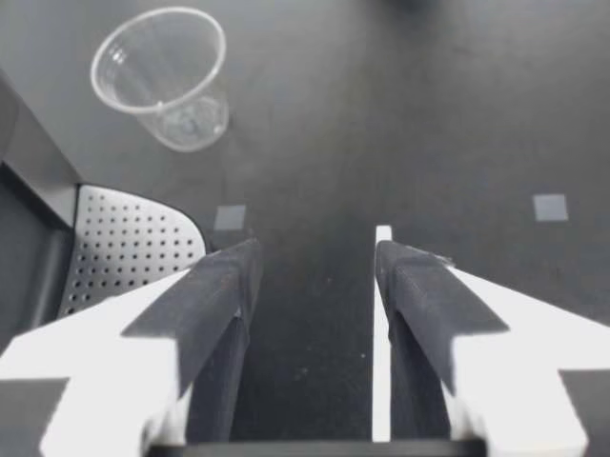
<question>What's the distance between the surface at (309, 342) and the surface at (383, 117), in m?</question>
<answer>0.173 meters</answer>
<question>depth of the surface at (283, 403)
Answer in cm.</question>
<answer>35.3 centimeters</answer>
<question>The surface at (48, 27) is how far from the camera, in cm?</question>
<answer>54.5 centimeters</answer>
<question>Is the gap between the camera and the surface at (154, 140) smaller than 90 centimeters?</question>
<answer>yes</answer>
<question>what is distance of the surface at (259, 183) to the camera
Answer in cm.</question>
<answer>42.9 centimeters</answer>
